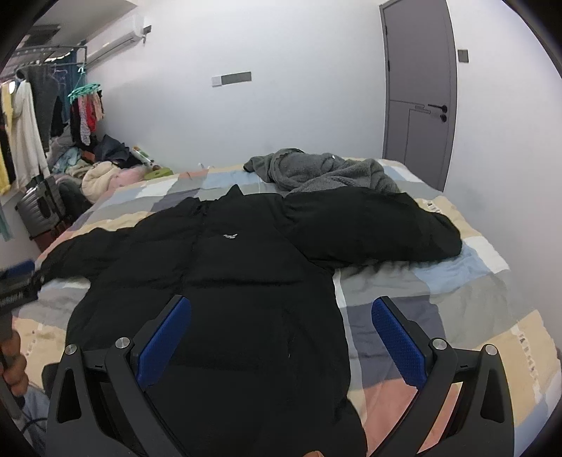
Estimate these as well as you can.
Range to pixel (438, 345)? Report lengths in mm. 60
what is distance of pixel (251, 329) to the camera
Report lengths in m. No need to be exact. 0.29
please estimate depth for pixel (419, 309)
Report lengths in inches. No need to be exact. 13
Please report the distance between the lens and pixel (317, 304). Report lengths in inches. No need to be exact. 13
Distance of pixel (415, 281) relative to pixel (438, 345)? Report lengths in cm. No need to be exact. 39
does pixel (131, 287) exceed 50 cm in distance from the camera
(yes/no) no
